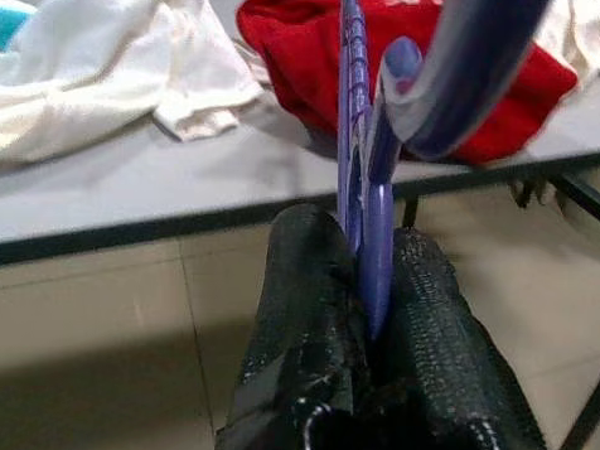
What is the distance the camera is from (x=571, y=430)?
0.840 meters

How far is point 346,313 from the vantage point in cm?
6.4

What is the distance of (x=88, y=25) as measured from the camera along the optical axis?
0.333 metres

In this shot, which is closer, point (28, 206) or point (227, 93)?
point (28, 206)

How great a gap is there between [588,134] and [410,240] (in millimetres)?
378

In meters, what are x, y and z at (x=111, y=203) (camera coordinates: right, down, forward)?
(-0.103, -0.012, 0.282)

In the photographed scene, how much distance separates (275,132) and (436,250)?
282mm

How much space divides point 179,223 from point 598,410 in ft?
2.576

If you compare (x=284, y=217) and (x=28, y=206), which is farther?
(x=28, y=206)

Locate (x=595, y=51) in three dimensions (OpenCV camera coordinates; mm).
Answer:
(289, -170, 477)

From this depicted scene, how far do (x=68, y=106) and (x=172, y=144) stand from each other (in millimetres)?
65

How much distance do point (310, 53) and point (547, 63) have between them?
0.152 m

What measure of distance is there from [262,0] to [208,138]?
183 millimetres

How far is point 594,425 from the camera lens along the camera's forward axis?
2.630 feet

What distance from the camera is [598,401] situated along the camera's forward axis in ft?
2.568

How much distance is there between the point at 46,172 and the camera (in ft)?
0.991

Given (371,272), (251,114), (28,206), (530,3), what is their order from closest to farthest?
(530,3)
(371,272)
(28,206)
(251,114)

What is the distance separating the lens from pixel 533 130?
1.100 ft

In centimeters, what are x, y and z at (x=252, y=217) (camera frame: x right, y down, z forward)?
(-2.7, -0.5, 29.6)

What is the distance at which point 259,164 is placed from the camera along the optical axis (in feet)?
1.044

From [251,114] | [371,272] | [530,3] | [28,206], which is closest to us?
[530,3]

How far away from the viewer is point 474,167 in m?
0.343
